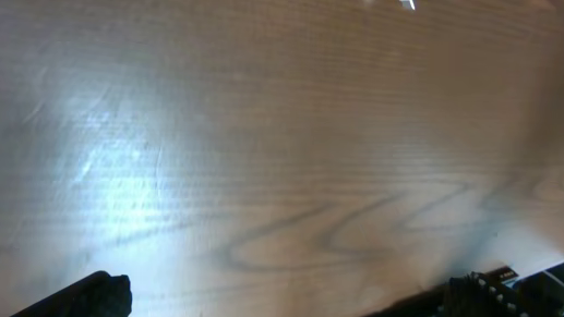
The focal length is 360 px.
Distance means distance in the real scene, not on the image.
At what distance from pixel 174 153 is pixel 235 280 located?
0.138 m

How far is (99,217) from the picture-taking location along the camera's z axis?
0.207 metres

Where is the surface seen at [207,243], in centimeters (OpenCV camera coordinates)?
(-5.3, 6.2, 25.7)

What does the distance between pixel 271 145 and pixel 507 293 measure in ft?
0.565

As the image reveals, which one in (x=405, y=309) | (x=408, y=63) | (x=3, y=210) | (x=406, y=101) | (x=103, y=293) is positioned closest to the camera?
(x=103, y=293)

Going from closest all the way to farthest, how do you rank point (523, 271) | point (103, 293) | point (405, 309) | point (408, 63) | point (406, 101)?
point (103, 293) < point (408, 63) < point (406, 101) < point (405, 309) < point (523, 271)

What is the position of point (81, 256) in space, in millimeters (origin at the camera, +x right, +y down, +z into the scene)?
(-122, 60, 216)

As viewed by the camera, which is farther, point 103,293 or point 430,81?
point 430,81

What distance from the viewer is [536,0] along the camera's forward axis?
27.4cm

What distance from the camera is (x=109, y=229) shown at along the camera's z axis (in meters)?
0.215

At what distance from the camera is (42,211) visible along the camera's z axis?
7.50 inches

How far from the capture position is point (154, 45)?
0.565ft

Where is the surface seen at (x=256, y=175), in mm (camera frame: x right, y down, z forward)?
(-17, 12, 243)

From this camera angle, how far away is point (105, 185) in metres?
0.199

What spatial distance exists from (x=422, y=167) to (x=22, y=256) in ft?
1.011

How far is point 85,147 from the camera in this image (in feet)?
0.601

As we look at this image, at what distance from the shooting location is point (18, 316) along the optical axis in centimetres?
6.8

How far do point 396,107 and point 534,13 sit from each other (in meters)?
0.141

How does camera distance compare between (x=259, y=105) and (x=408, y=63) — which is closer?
(x=259, y=105)

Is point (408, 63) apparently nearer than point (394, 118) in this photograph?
Yes

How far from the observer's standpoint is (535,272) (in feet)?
2.330

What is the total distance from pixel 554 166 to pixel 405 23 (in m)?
0.381

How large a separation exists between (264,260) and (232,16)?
7.70 inches
